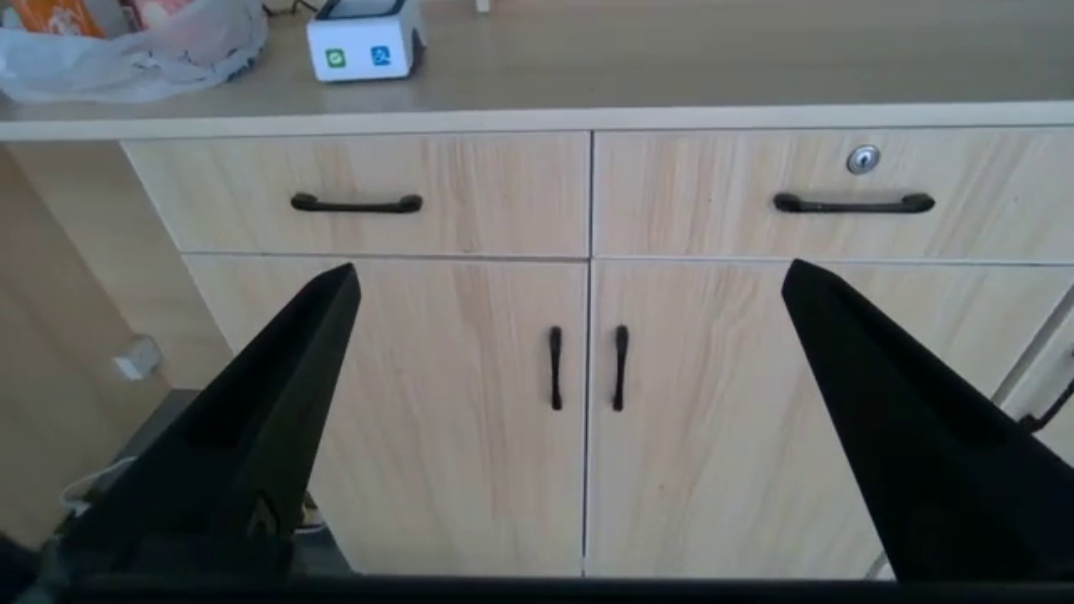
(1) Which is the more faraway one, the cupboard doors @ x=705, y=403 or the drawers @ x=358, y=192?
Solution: The cupboard doors
